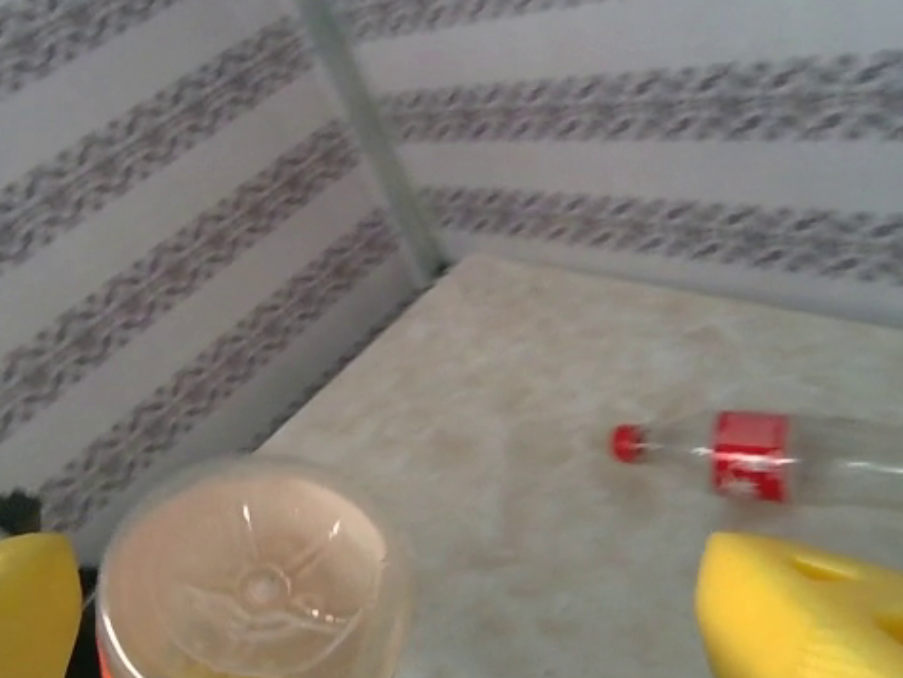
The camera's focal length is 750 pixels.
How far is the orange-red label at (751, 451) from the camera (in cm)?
51.2
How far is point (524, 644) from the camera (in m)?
0.53
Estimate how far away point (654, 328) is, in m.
0.73
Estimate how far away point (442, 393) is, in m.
0.79
